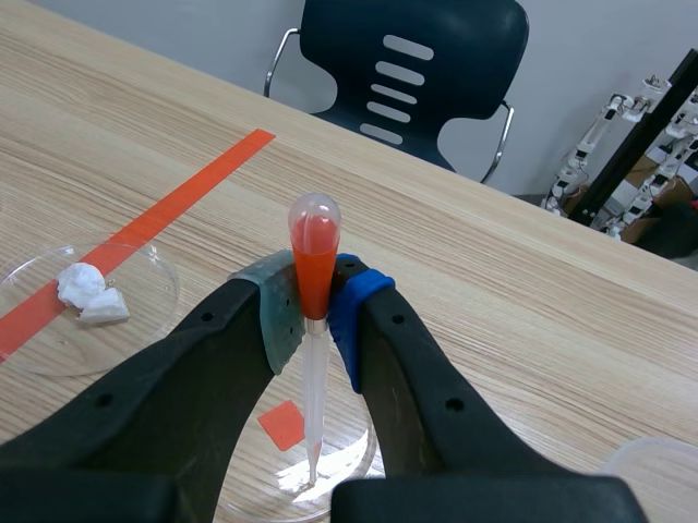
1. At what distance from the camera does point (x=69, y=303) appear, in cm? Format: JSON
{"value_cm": 21.9}
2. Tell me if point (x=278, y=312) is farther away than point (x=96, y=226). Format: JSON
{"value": false}
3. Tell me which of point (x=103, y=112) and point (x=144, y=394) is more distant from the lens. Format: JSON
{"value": "point (x=103, y=112)"}
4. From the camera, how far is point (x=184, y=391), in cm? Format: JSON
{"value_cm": 7.0}
